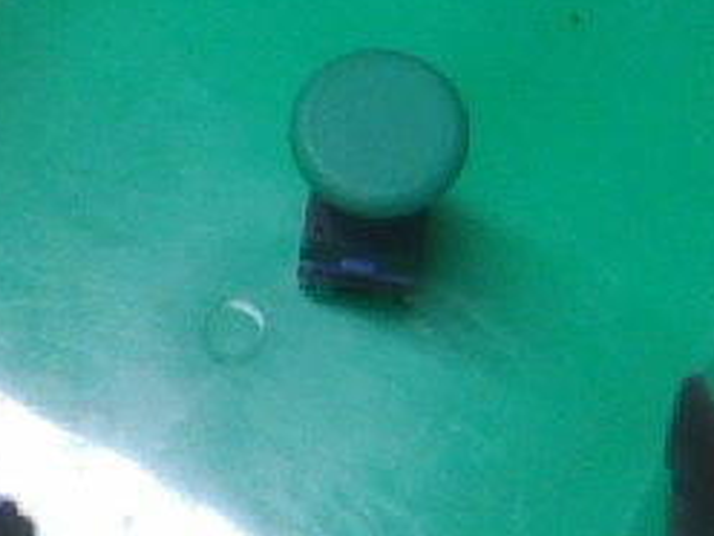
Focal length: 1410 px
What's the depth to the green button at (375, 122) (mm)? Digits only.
295
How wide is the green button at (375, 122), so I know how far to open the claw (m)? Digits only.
0.037
